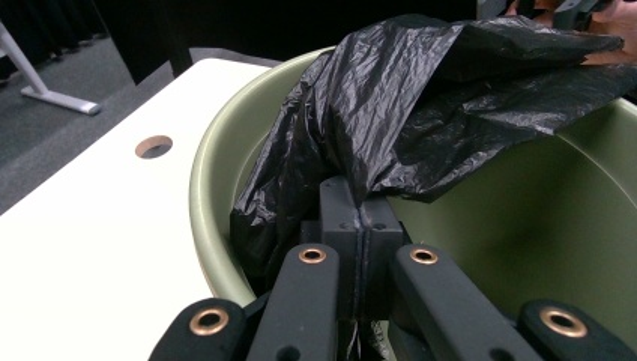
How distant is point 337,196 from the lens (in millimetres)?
96

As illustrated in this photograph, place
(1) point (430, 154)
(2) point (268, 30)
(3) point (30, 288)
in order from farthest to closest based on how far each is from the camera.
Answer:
(2) point (268, 30) → (3) point (30, 288) → (1) point (430, 154)

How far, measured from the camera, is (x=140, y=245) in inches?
13.42

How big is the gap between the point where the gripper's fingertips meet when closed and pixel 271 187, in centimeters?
3.2

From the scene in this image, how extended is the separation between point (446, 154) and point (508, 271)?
0.149 metres

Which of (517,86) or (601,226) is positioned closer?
(517,86)

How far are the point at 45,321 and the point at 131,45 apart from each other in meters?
1.400

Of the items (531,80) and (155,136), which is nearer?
(531,80)

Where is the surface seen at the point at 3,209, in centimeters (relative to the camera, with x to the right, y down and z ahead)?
(-118.3, 10.9, 121.8)

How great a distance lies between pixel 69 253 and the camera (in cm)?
33.6

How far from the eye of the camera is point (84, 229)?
357 millimetres

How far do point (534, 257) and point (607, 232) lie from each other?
0.041 meters

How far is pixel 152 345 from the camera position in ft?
0.904

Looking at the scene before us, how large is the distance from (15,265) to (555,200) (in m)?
0.471

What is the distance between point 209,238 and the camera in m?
0.107

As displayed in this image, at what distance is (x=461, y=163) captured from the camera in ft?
0.321

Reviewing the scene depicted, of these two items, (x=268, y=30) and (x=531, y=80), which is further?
(x=268, y=30)

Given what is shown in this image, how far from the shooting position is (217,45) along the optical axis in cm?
162.2

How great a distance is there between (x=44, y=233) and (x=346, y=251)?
0.412 m

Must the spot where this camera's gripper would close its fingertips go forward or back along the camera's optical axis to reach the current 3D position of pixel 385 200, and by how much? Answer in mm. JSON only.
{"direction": "back", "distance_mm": 21}

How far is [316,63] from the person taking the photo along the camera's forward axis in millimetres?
144

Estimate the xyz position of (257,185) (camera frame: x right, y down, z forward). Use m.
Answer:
(-0.024, 0.002, 0.127)

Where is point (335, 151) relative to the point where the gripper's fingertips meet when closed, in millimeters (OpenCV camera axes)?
(-4, -17, -6)

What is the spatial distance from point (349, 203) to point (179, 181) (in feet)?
1.181

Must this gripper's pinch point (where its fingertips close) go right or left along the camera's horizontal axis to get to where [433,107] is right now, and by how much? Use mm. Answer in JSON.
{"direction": "right", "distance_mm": 33}

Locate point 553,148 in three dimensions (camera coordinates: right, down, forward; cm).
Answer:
(13.4, -1.9, 18.4)

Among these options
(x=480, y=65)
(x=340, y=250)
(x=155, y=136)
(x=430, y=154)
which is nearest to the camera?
(x=340, y=250)
